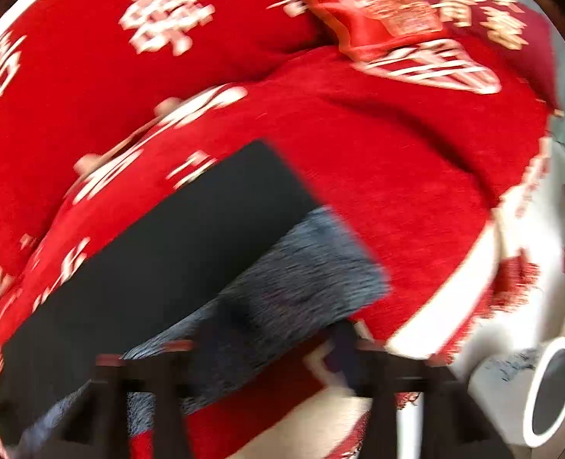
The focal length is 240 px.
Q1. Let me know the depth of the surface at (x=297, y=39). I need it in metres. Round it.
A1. 0.39 m, roughly.

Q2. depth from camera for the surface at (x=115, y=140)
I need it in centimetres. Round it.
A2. I'd estimate 34 cm.

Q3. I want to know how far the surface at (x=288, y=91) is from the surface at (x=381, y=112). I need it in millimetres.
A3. 159 mm

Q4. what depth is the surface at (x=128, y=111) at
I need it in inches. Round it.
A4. I'd estimate 13 in.

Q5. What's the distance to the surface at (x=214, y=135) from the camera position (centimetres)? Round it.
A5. Maybe 29 cm.

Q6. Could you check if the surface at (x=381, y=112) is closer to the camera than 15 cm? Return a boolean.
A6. false

